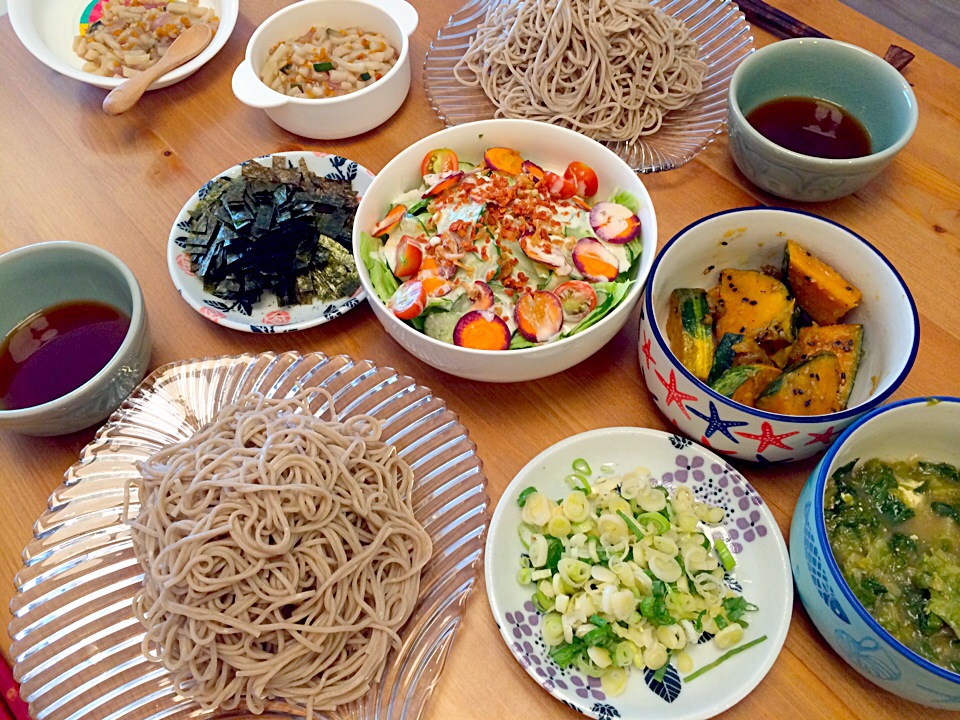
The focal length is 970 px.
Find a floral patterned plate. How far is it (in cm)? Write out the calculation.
Location: (269, 303)
Edge pixels: (207, 317), (355, 163)
Size in pixels = sqrt((355 - 207)^2 + (317 - 163)^2) = 214 px
Physical size: about 13.7 cm
Depth = focal length * physical size / size in pixels = 970 * 13.7 / 214 = 62.1 cm
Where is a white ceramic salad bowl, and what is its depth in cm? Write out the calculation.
Location: (548, 159)
Edge pixels: (476, 378), (536, 123)
Size in pixels = sqrt((536 - 476)^2 + (378 - 123)^2) = 262 px
Physical size: about 16.7 cm
Depth = focal length * physical size / size in pixels = 970 * 16.7 / 262 = 61.8 cm
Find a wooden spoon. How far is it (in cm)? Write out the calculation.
Location: (159, 69)
Edge pixels: (104, 111), (210, 27)
Size in pixels = sqrt((210 - 104)^2 + (111 - 27)^2) = 135 px
Physical size: about 10.1 cm
Depth = focal length * physical size / size in pixels = 970 * 10.1 / 135 = 72.6 cm
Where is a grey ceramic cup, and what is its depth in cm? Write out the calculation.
Location: (833, 86)
Edge pixels: (729, 128), (915, 100)
Size in pixels = sqrt((915 - 729)^2 + (128 - 100)^2) = 188 px
Physical size: about 12.6 cm
Depth = focal length * physical size / size in pixels = 970 * 12.6 / 188 = 65.0 cm
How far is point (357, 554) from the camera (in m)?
0.532
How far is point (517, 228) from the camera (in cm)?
61.1
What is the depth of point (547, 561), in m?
0.535
